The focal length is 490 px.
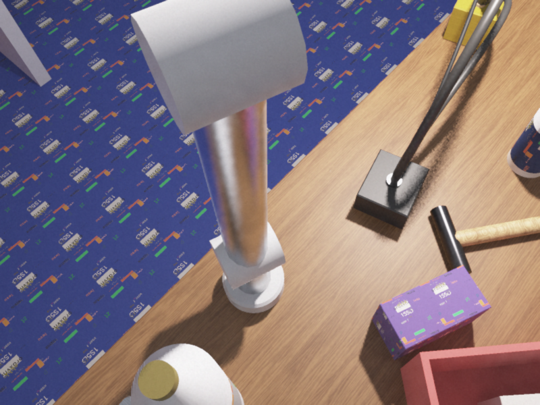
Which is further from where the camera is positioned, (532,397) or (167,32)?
(532,397)

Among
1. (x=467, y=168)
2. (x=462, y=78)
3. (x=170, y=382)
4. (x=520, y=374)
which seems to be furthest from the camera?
(x=467, y=168)

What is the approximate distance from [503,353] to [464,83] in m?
0.53

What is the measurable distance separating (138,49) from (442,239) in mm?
1894

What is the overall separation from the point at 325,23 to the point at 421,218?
171.8 centimetres

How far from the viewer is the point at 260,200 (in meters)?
0.43

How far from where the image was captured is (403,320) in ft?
2.11

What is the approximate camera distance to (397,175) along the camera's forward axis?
2.445ft

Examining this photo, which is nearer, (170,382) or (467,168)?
(170,382)

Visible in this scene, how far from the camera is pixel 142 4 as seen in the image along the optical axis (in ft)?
7.87

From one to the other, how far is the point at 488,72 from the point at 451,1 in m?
1.62

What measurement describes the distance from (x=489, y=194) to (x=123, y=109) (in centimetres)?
167.2

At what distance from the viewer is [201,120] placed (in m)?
0.27

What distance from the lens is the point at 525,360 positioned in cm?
65.0

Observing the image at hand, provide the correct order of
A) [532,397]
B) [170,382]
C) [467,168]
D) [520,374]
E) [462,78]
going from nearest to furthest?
[170,382] → [532,397] → [520,374] → [462,78] → [467,168]

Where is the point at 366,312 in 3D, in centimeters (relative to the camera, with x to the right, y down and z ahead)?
(14.3, 16.2, 72.8)

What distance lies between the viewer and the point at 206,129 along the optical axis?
31.2cm

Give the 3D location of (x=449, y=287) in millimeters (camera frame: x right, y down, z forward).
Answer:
(239, 114, 660)

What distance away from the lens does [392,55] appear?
2.18m

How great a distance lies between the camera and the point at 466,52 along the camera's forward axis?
0.60 metres

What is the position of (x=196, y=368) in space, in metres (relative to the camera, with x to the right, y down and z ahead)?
(-0.066, 0.150, 0.447)

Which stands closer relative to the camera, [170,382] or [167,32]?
[167,32]

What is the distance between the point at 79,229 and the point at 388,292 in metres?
1.42
